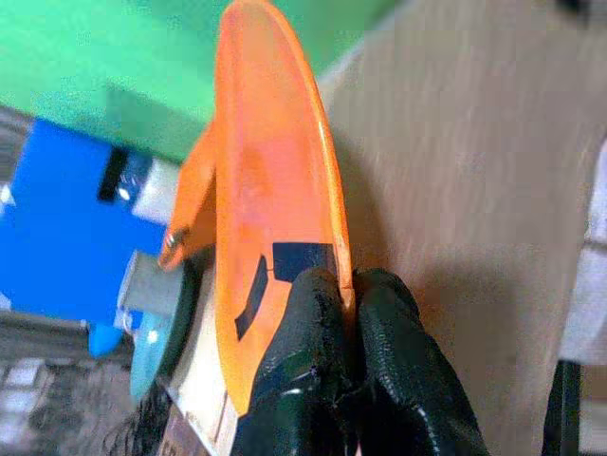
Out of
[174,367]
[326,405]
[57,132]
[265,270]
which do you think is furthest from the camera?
[57,132]

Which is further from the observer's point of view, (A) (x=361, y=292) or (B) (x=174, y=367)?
(B) (x=174, y=367)

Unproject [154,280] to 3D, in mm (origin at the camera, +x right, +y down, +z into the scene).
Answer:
(-200, 74, 512)

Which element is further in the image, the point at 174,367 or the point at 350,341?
the point at 174,367

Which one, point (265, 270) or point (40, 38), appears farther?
point (40, 38)

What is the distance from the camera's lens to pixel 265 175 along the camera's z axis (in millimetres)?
198

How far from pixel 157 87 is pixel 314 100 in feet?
1.187

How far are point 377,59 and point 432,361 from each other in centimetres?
25.2

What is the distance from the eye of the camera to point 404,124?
0.717 ft

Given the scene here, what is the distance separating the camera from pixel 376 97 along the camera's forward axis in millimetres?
258

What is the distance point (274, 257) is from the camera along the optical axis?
0.594ft

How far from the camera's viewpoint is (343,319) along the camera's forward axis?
77 mm

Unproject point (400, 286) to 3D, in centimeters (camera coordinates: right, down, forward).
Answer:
(2.1, 1.3, 8.4)

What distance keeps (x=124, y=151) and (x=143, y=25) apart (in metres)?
0.361

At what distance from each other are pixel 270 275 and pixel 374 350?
0.122 meters

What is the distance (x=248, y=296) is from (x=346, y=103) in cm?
16.6

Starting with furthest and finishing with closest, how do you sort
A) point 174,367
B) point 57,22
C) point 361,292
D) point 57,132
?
point 57,132, point 174,367, point 57,22, point 361,292

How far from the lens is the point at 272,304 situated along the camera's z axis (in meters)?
0.181

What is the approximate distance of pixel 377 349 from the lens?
0.219 feet

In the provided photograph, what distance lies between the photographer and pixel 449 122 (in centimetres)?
19.0

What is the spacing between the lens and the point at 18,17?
1.117ft

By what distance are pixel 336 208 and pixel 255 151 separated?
0.130 meters

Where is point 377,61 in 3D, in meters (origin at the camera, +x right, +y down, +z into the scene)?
(0.053, -0.117, 0.270)
